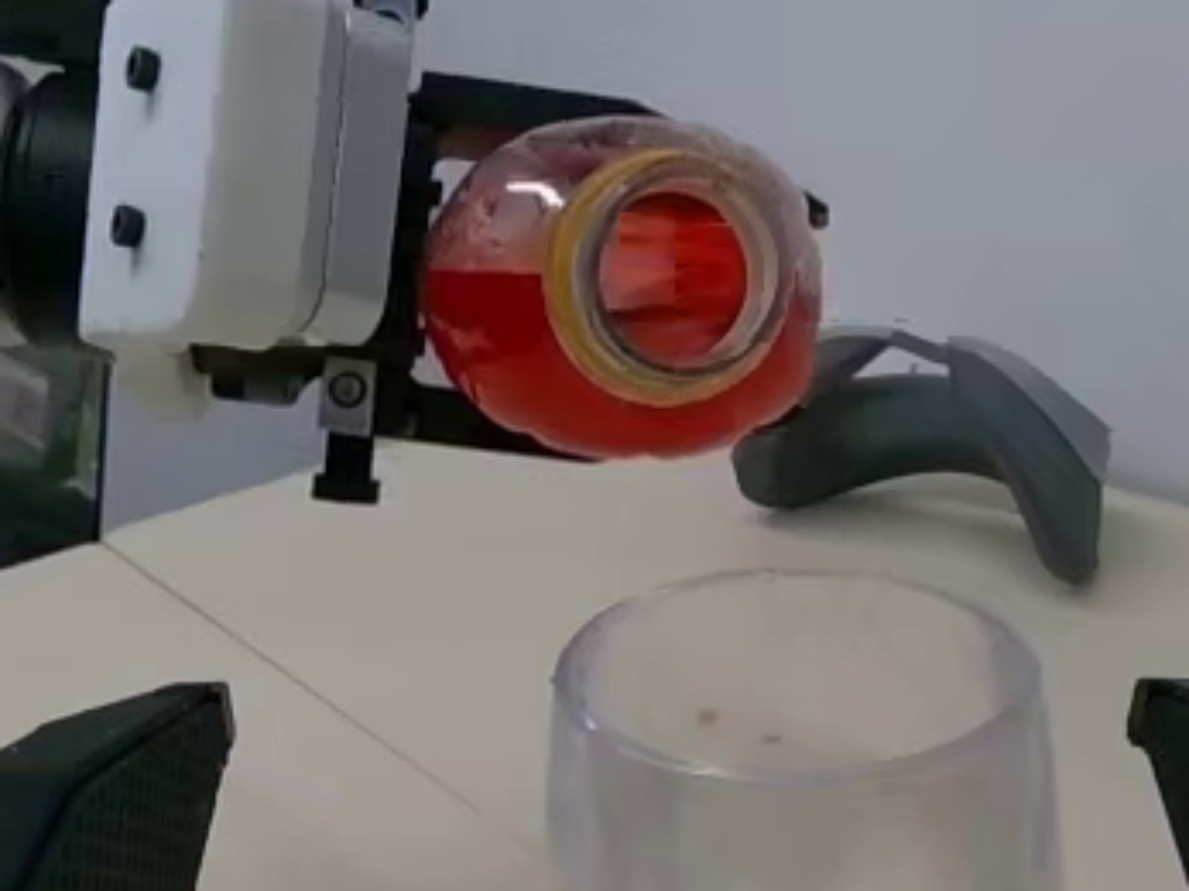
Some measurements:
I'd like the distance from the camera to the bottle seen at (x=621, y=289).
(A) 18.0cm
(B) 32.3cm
(A)
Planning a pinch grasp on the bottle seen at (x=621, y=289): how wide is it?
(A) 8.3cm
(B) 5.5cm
(B)
